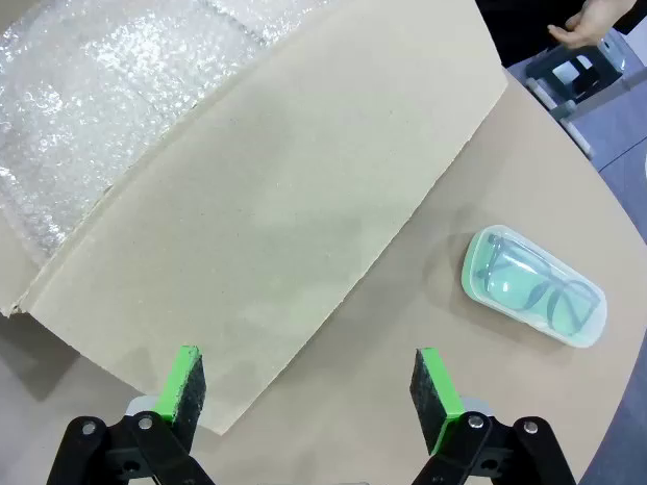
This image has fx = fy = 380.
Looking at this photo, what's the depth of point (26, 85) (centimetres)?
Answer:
20.7
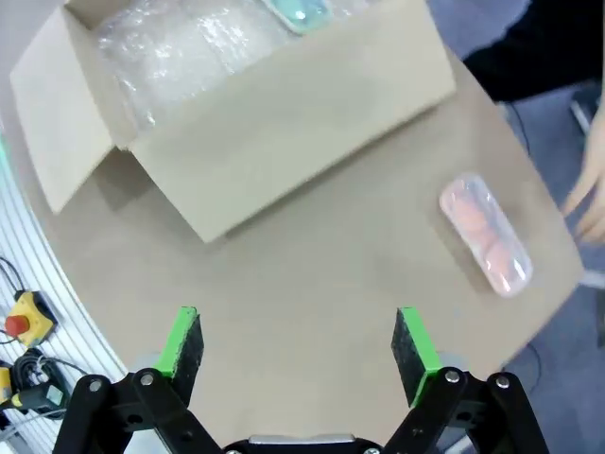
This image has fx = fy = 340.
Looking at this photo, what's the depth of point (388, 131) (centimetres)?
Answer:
38.5
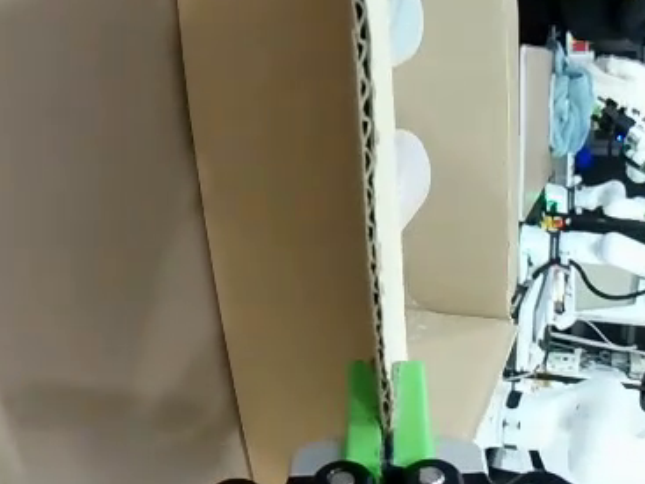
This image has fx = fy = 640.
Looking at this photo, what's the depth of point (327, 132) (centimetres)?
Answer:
21.2
